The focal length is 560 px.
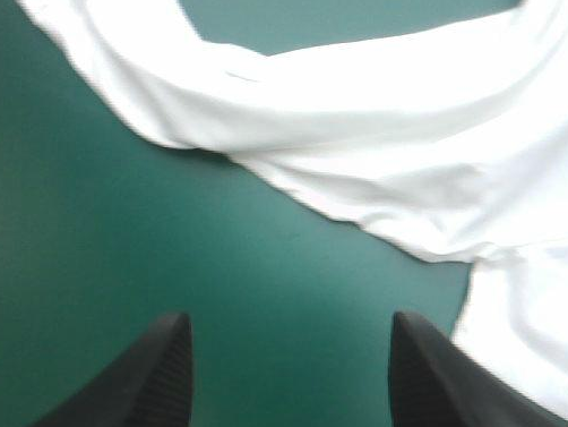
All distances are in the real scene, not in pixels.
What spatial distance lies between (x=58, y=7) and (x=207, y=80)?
0.128 meters

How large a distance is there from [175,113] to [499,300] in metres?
0.231

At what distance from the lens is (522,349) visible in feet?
1.101

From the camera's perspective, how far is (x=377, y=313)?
34.5 centimetres

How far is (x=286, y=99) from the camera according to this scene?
35.2cm

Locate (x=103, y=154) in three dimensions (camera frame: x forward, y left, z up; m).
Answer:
(0.375, 0.120, 0.039)

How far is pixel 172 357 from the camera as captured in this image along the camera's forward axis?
10.2 cm

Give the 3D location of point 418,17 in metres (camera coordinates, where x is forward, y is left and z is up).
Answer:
(0.369, -0.089, 0.130)

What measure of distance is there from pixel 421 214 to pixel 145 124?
189mm

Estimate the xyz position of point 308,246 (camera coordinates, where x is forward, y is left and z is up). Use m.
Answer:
(0.354, -0.015, -0.021)

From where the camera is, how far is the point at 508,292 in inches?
13.42

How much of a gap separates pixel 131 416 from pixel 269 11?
341 millimetres

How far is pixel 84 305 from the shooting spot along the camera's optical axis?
36.1 cm

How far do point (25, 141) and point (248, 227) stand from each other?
16.3 centimetres

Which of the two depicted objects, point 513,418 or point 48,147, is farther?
point 48,147

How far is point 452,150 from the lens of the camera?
352 mm

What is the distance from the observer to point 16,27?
1.292ft

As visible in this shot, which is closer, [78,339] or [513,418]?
[513,418]

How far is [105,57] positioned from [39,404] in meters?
0.226

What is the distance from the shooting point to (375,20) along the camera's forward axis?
37.1 centimetres

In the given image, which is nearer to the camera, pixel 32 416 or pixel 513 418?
pixel 513 418
